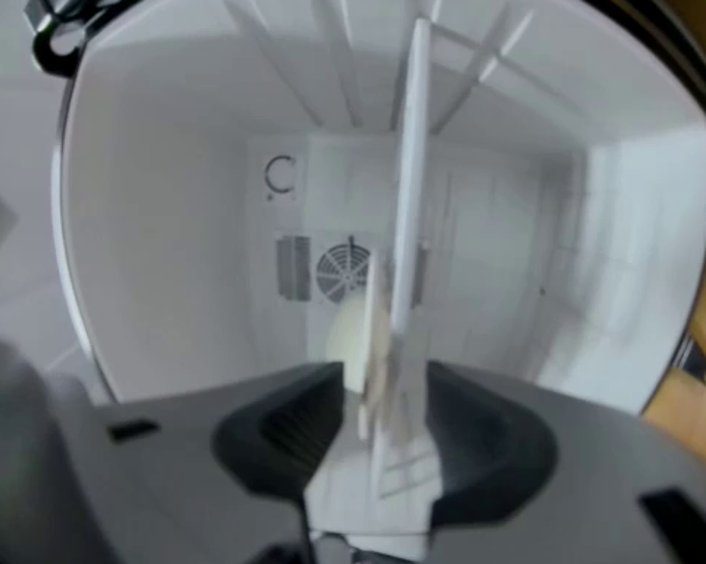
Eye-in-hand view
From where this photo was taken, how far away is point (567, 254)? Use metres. around 0.173 metres
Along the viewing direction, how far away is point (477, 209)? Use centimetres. around 22.7 centimetres
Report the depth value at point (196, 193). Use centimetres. around 17.1 centimetres
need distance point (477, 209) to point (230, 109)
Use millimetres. around 277 millimetres
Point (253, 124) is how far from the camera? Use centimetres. around 19.1 centimetres
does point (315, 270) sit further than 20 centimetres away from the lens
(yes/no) yes
